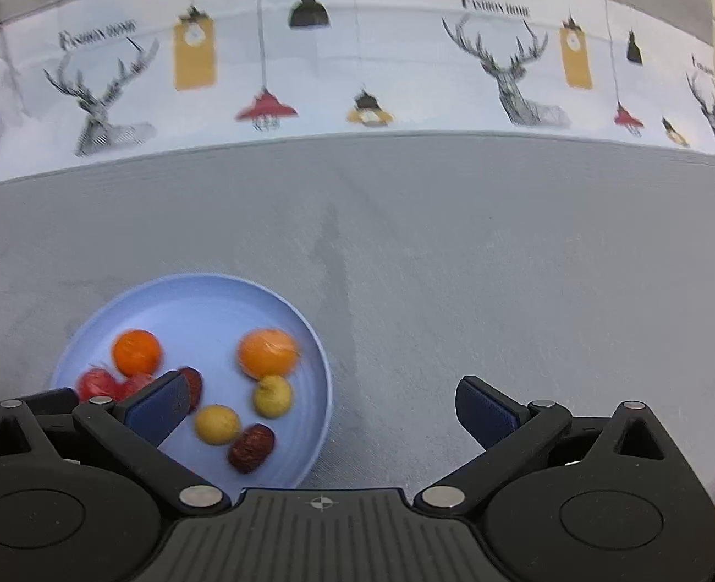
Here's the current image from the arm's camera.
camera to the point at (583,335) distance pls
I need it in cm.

31 cm

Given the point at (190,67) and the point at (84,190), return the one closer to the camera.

The point at (84,190)

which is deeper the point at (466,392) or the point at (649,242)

The point at (649,242)

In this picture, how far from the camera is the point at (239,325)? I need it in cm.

30 cm

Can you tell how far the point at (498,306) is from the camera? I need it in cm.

33 cm

